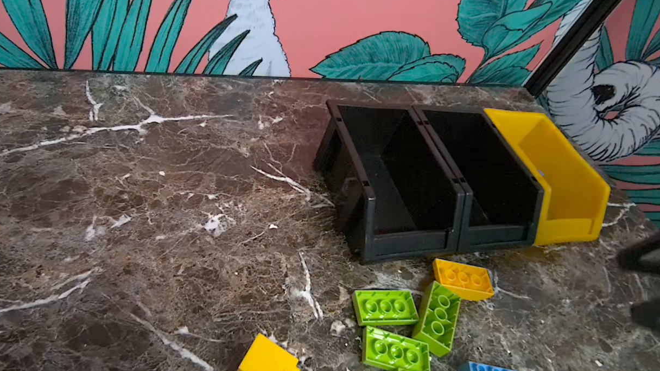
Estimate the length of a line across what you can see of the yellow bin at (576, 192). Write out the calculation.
Actual size ≈ 18.6 cm
Edges: (534, 113), (581, 241)
Apparent size = √((581 − 534)² + (241 − 113)²) = 136 px
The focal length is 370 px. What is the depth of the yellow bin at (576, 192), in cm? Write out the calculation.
Distance = focal length × actual size / apparent size = 370 × 18.6 / 136 = 50.6 cm
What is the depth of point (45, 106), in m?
0.424
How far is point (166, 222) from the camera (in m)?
0.376
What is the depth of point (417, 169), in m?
0.450
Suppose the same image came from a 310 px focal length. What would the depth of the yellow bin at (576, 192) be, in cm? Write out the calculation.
Distance = focal length × actual size / apparent size = 310 × 18.6 / 136 = 42.4 cm
